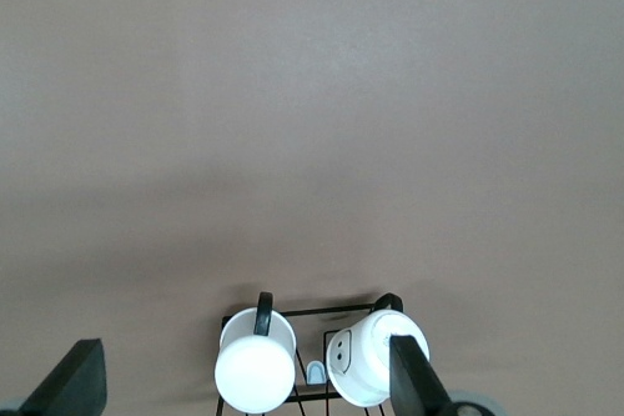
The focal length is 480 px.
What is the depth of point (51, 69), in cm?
61.3
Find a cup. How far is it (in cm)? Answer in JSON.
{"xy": [256, 372], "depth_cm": 52.4}
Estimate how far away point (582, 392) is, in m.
0.692
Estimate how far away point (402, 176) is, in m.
0.641
